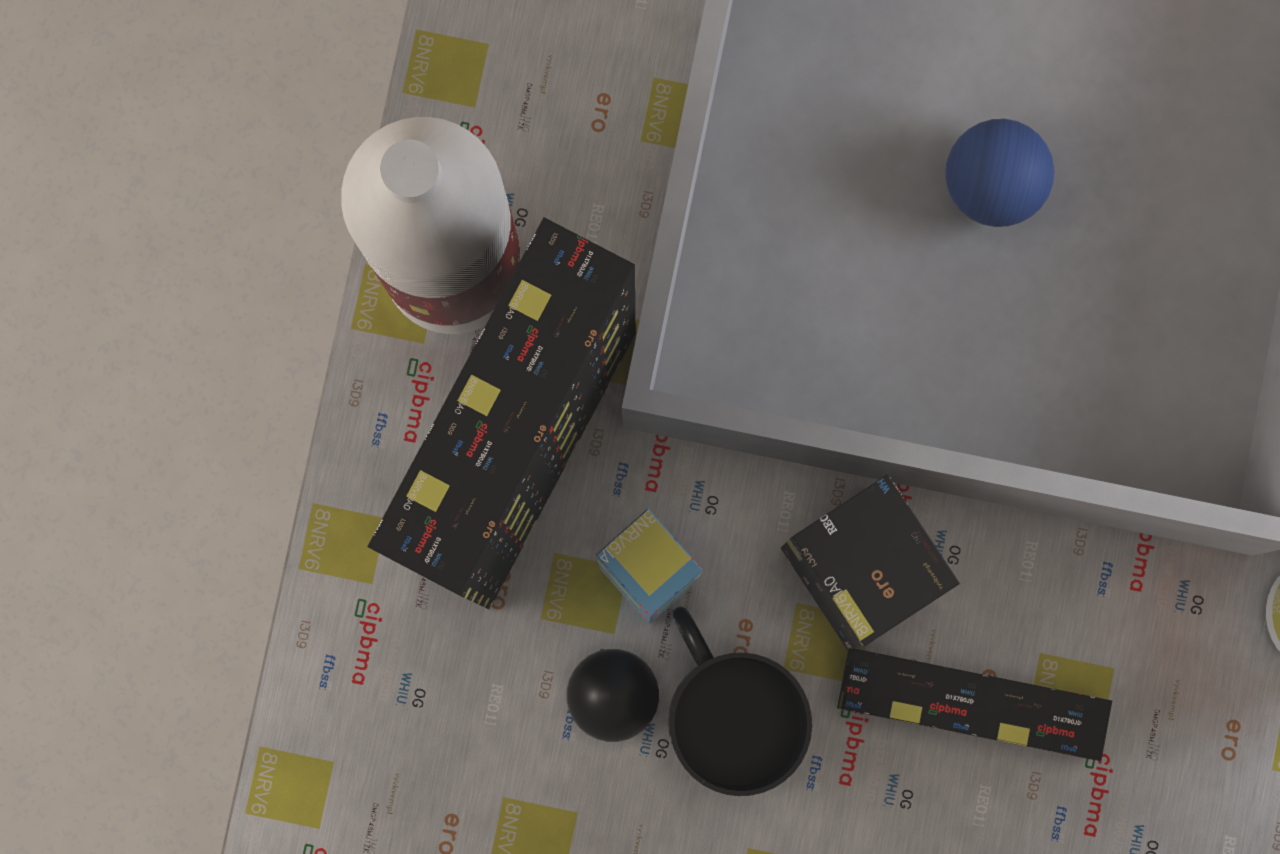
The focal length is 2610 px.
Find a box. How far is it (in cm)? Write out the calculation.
Position in the image: (869, 564)
Opposite edges: (833, 509), (905, 619)
Size in the image = sqrt((905 - 833)^2 + (619 - 509)^2) = 131 px
Real size: about 7.5 cm
Depth = focal length * real size / size in the image = 2610 * 7.5 / 131 = 149.4 cm
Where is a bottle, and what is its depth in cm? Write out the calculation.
Position in the image: (432, 222)
Opposite edges: (370, 266), (502, 183)
Size in the image = sqrt((502 - 370)^2 + (266 - 183)^2) = 156 px
Real size: about 8.4 cm
Depth = focal length * real size / size in the image = 2610 * 8.4 / 156 = 140.5 cm
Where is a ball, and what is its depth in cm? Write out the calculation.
Position in the image: (612, 695)
Opposite edges: (566, 695), (658, 695)
Size in the image = 658 - 566 = 92 px
Real size: about 5.5 cm
Depth = focal length * real size / size in the image = 2610 * 5.5 / 92 = 156.0 cm
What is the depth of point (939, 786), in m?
1.61
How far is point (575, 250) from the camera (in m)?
1.37
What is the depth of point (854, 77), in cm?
165.2
